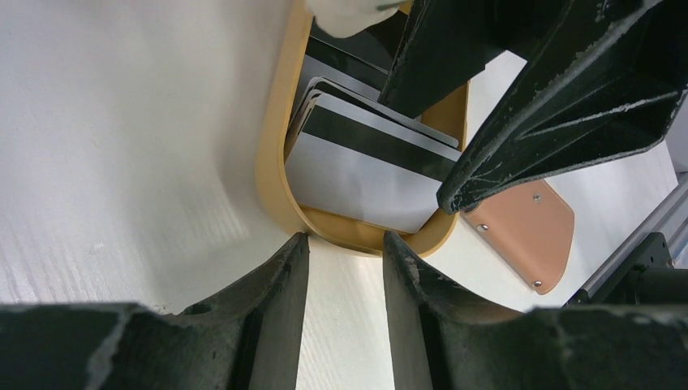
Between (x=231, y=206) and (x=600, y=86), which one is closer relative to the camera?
(x=600, y=86)

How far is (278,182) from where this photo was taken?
0.140 metres

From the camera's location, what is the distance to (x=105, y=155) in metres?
0.143

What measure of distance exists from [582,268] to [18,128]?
40.1 centimetres

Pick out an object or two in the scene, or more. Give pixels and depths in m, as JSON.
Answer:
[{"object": "tan oval dish", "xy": [272, 162], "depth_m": 0.142}, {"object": "credit cards", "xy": [365, 174], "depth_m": 0.168}]

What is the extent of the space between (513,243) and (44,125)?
10.53 inches

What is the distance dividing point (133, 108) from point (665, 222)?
56.7cm

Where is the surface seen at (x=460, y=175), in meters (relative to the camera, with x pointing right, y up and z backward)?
(0.039, 0.007, -0.122)

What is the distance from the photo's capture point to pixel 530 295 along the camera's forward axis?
0.901 feet

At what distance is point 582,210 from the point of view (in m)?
0.333

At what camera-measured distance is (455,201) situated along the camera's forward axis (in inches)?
5.05

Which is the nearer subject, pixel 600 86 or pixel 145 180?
pixel 600 86

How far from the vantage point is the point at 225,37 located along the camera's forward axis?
17.6 centimetres

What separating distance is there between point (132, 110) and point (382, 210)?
123 mm

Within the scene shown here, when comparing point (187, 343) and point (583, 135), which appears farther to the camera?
point (583, 135)

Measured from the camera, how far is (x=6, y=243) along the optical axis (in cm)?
12.5

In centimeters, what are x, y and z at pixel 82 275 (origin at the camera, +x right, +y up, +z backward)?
(-10.4, -3.1, -13.5)

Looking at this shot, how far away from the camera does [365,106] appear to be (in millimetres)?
156
